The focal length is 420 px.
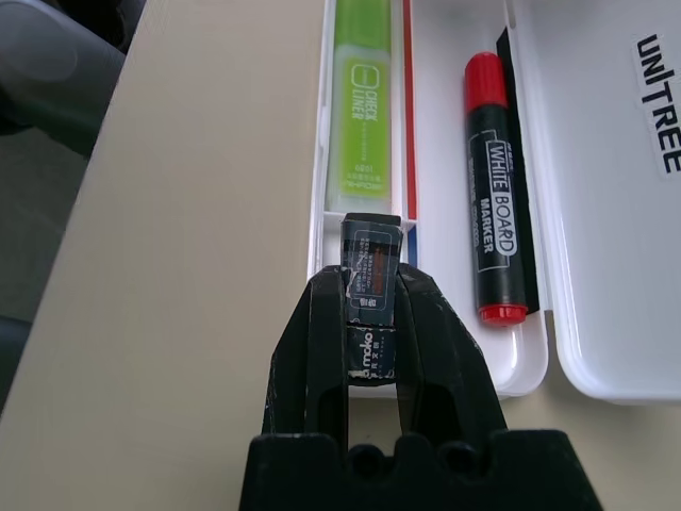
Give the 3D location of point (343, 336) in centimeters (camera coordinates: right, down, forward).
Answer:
(0.2, 1.7, 8.8)

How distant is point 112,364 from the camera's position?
0.453 ft

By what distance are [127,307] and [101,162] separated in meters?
0.06

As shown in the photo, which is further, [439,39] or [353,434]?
[439,39]

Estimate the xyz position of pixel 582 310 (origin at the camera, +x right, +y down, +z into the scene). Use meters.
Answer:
(0.088, 0.019, 0.148)

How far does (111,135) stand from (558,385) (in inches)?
7.88

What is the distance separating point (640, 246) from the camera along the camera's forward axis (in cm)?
13.5

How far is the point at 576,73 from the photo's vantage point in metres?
0.17

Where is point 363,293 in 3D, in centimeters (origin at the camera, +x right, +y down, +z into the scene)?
(0.7, 0.9, 10.5)

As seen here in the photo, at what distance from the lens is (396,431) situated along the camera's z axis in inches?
5.86

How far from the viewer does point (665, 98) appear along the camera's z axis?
0.452 ft

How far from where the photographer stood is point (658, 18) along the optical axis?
14.5 cm

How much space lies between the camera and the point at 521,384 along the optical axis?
0.15 metres

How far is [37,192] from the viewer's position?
0.75m

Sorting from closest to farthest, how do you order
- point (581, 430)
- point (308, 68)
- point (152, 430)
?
point (152, 430) < point (581, 430) < point (308, 68)

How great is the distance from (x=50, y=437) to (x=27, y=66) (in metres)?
0.28

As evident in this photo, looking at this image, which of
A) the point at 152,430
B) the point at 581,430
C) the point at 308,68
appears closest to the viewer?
the point at 152,430

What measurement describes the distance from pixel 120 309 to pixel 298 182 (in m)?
0.08

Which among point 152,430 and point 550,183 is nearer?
point 152,430

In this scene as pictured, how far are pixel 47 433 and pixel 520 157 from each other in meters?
0.20

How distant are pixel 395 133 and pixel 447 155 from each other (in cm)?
2.5

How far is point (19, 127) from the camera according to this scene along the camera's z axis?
1.110 feet
